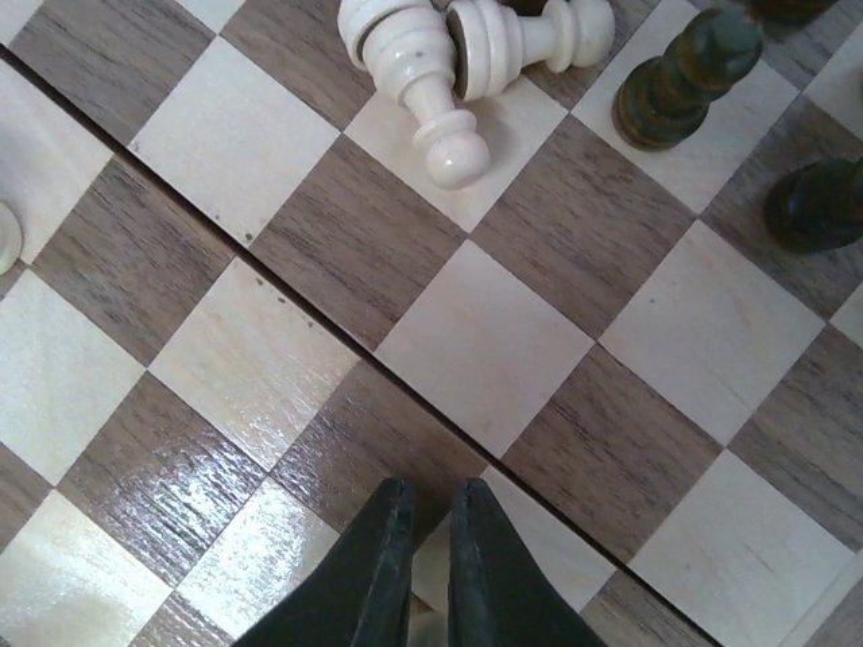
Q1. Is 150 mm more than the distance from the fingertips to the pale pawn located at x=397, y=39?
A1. yes

